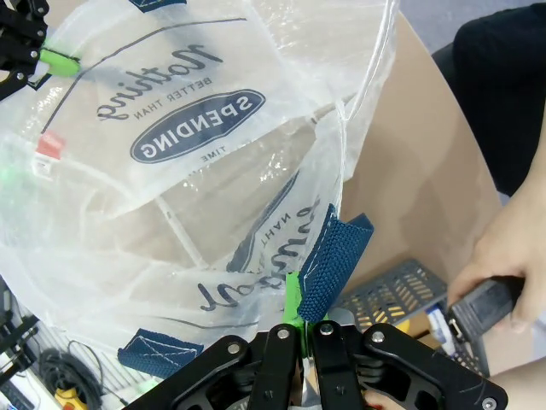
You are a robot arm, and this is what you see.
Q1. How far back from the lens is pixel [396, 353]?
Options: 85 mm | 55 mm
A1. 85 mm

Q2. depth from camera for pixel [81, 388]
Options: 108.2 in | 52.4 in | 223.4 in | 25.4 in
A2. 25.4 in

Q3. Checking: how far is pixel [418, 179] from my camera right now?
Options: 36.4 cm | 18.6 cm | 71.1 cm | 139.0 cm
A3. 36.4 cm

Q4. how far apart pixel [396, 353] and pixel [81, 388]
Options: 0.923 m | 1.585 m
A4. 0.923 m

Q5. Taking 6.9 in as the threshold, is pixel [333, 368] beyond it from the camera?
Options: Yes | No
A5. No

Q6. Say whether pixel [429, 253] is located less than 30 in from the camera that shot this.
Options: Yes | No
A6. Yes

